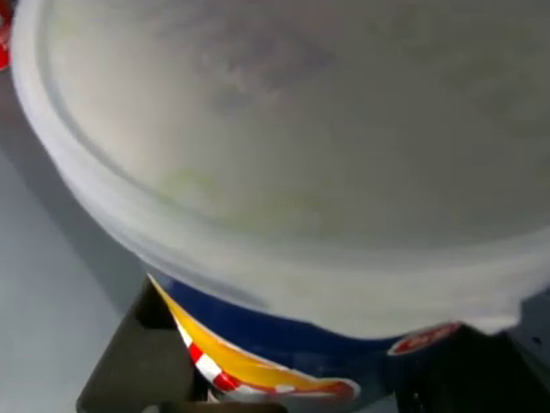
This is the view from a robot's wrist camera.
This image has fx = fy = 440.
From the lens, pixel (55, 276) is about 24.8 cm away.
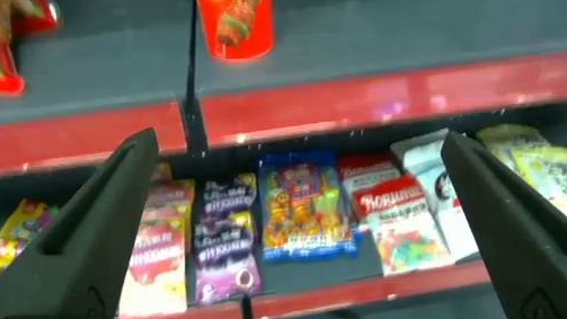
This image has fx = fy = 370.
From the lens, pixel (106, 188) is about 9.8 cm away.
